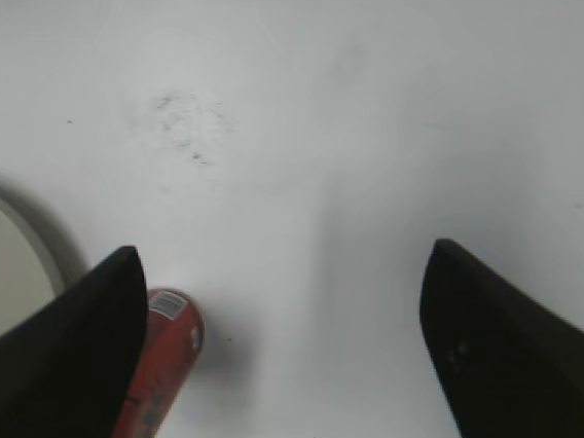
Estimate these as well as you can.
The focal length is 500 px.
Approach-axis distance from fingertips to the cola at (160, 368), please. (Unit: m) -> 0.095 m
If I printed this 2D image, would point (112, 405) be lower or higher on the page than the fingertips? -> lower
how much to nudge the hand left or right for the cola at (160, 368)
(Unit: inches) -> left 2.4 in
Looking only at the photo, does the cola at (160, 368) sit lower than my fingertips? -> yes
